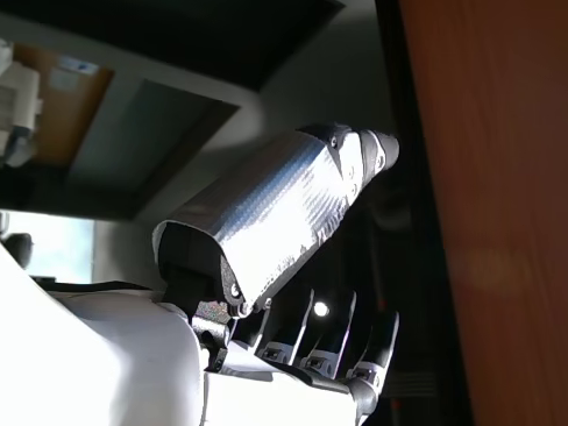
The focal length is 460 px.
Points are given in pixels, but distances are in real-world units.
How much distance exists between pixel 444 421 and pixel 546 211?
296 mm

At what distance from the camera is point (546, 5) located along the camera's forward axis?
0.565 m

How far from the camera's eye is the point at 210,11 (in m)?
2.605

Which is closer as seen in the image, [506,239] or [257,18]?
[506,239]

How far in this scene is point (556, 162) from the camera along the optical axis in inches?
20.77

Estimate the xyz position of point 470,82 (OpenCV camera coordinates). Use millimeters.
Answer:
(270, -189, 656)

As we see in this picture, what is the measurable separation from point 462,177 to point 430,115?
12.6cm

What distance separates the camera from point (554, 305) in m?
0.508

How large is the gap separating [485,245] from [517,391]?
18.7cm

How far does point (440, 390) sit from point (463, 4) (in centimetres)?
56.2

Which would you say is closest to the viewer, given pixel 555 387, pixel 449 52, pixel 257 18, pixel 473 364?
pixel 555 387

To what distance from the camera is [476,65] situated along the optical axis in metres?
0.650

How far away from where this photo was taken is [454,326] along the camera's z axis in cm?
61.5

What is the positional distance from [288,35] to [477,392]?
255.5 cm

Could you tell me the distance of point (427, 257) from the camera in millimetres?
650

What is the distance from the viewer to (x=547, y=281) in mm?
518

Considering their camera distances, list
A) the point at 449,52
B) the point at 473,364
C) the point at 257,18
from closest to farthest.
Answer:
the point at 473,364
the point at 449,52
the point at 257,18

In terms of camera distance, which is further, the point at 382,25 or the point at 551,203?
the point at 382,25

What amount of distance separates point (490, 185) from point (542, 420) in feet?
0.970

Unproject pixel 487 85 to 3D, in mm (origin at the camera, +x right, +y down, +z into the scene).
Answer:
(283, -177, 631)

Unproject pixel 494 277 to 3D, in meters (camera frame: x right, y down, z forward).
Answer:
(0.274, 0.085, 0.581)

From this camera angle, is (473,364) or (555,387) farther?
(473,364)

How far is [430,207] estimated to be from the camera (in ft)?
2.221
